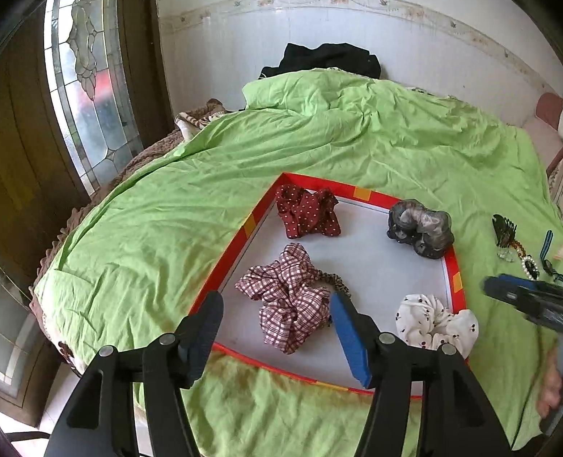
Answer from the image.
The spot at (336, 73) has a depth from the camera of 53.7cm.
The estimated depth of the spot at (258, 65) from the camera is 76.0cm.
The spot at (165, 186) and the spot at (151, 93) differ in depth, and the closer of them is the spot at (165, 186).
